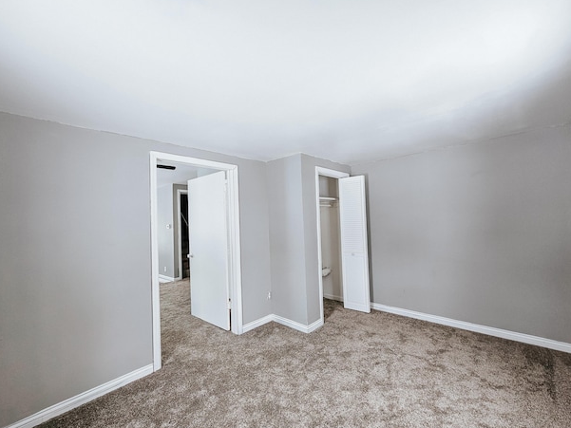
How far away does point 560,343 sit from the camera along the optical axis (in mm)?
2614

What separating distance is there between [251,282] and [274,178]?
4.61 ft

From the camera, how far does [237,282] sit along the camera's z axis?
10.6ft

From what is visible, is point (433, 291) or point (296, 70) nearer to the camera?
point (296, 70)

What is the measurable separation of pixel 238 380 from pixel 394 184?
10.1 ft

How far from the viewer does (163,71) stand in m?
1.45

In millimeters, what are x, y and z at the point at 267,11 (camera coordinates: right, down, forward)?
(-75, -833, 1075)

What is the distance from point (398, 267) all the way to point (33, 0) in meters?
4.05

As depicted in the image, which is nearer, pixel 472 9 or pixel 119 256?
pixel 472 9

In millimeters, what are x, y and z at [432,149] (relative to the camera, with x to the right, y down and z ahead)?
(1879, -824, 3350)

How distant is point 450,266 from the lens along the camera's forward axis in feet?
10.8

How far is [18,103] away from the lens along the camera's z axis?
1.74m

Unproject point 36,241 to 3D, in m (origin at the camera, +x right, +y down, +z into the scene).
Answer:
(-1.85, 0.21, 1.93)

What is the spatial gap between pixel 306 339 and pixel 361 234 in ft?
5.33

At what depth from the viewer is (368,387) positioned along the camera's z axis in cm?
213

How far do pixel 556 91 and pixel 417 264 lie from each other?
2.29 metres

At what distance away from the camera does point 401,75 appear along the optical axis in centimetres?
158

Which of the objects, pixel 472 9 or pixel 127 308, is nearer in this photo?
pixel 472 9

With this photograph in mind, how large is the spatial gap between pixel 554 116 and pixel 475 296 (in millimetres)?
2007

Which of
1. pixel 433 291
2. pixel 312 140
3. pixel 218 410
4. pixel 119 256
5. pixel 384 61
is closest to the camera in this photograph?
pixel 384 61

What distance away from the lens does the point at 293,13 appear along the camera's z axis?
1.09 m

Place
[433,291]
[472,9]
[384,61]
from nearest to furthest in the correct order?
[472,9], [384,61], [433,291]

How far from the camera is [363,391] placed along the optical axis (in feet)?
6.84
